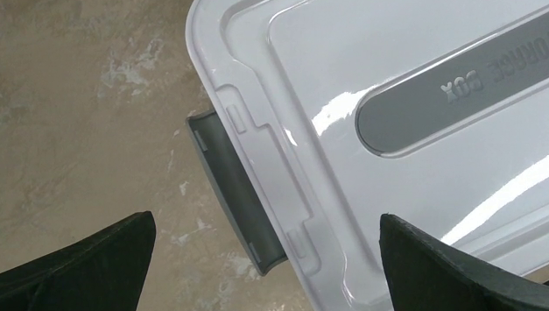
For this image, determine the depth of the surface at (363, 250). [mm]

197

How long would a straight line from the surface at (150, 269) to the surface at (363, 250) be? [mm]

236

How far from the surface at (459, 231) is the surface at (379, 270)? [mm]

46

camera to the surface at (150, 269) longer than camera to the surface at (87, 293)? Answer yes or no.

yes

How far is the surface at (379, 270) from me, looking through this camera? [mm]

198

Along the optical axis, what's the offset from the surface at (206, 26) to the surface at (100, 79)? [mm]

154

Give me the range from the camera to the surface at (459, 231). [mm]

193

